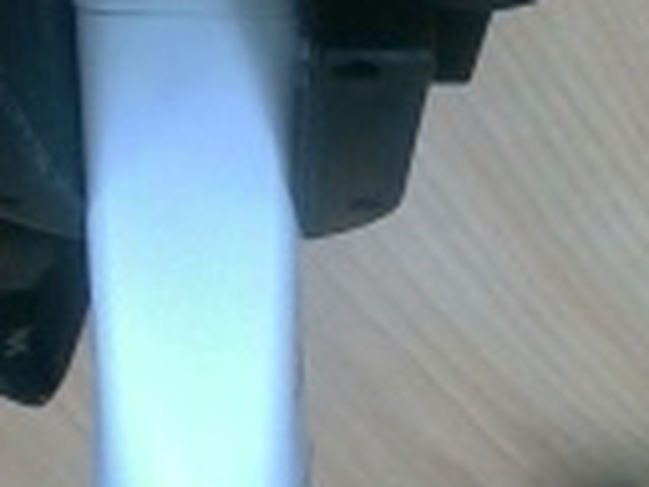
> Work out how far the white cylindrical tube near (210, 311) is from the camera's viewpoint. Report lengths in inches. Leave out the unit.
4.0
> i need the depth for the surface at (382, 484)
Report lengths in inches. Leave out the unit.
12.3
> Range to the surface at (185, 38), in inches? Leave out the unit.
3.6
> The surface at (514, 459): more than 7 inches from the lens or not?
Yes.
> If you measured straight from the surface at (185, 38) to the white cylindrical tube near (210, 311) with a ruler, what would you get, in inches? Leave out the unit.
1.0
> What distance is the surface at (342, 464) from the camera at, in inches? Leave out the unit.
12.2
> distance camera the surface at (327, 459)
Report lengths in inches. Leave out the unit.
12.2
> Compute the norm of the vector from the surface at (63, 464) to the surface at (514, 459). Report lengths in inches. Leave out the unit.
5.1
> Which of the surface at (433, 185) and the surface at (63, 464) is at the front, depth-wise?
surface at (433, 185)
